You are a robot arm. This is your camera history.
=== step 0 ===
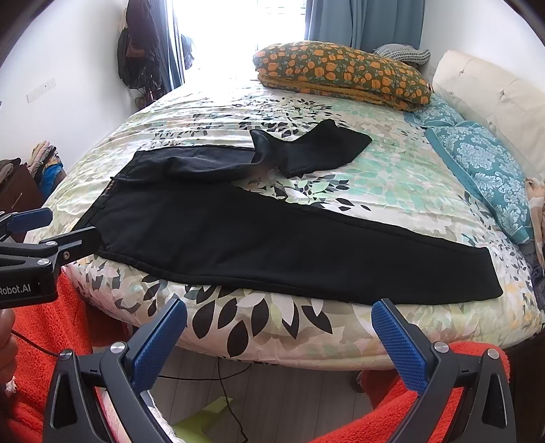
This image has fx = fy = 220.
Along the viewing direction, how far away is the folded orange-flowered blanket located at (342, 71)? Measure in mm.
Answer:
844
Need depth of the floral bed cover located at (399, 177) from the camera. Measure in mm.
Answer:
505
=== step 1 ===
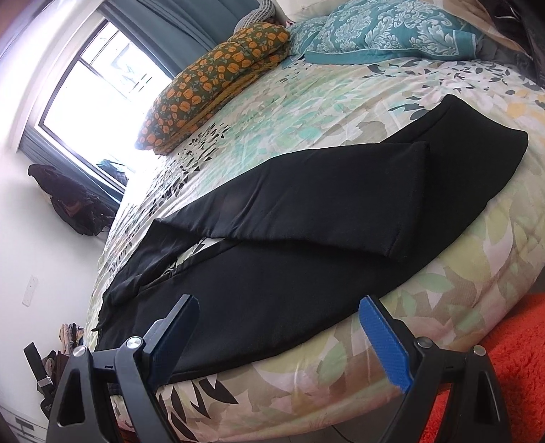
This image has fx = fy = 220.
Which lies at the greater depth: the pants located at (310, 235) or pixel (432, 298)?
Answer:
pants located at (310, 235)
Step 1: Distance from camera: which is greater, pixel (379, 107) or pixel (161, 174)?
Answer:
pixel (161, 174)
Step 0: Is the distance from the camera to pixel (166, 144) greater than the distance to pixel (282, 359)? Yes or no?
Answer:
Yes.
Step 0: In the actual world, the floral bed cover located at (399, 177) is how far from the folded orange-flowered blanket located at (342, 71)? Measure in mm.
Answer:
706
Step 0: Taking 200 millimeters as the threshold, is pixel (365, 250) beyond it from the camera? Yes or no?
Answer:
Yes.
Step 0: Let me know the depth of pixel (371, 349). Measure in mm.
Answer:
239
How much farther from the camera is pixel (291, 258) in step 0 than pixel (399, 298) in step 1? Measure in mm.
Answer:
194
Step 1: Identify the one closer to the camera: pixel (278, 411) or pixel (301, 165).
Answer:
pixel (278, 411)
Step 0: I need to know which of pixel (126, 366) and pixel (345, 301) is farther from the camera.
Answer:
pixel (345, 301)
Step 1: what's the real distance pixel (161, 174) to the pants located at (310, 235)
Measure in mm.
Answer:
929
